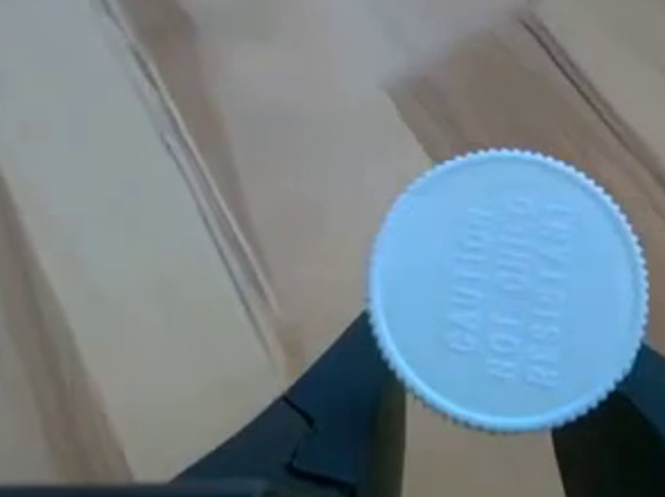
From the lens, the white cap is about 3 inches away.
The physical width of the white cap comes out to 1 inch.
